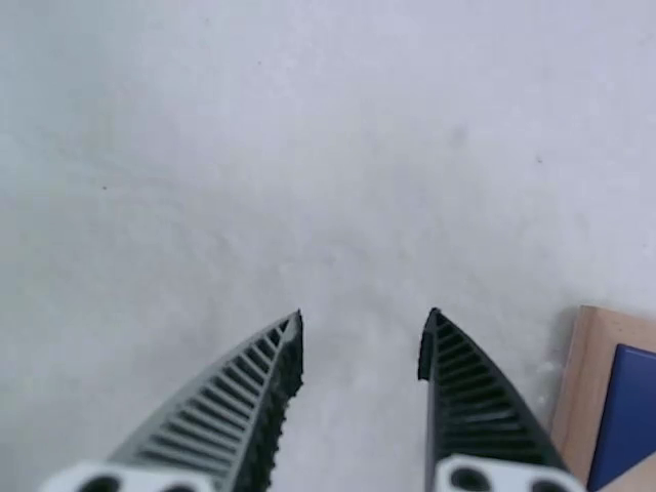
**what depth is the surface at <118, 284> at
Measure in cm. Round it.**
14cm

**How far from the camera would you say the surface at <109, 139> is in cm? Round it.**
14cm

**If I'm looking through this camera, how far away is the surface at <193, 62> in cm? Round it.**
14cm

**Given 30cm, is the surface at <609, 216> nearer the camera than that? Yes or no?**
yes

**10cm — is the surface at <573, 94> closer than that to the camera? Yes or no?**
no

